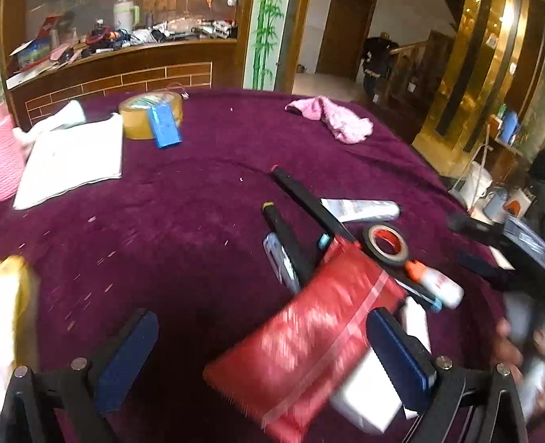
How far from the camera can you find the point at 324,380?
5.30 inches

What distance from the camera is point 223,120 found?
412mm

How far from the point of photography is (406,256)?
0.237 meters

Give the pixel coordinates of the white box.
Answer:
(369, 396)

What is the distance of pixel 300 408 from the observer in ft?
0.397

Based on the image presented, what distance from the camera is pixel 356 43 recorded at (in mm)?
3451

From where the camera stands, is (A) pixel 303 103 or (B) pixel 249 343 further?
(A) pixel 303 103

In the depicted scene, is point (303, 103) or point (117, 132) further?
point (303, 103)

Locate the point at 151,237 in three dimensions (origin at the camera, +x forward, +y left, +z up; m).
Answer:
(0.219, 0.116, -0.014)

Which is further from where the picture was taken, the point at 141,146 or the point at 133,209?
the point at 141,146

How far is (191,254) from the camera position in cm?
21.4

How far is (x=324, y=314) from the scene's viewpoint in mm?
163

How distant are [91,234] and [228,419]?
0.704 ft

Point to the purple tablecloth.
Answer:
[201, 198]

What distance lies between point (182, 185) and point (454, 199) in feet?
1.467

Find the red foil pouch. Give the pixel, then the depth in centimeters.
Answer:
[305, 335], 15.2 centimeters

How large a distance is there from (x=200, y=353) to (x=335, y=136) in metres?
0.409

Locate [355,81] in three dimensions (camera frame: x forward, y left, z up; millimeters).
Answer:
(3900, -1545, 2615)

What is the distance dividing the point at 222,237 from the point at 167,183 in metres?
0.107

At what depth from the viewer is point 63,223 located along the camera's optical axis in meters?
0.206
